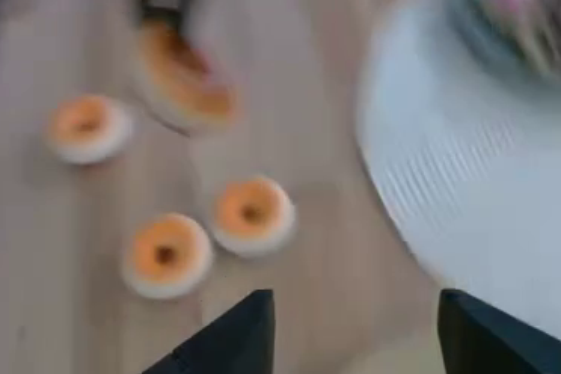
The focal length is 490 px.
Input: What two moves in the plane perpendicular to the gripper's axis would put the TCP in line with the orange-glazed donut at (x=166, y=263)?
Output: left: 94 millimetres / down: 53 millimetres
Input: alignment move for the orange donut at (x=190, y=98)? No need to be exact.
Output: left: 54 millimetres / up: 40 millimetres
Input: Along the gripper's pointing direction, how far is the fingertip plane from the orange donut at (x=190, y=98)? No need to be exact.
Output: roughly 72 millimetres
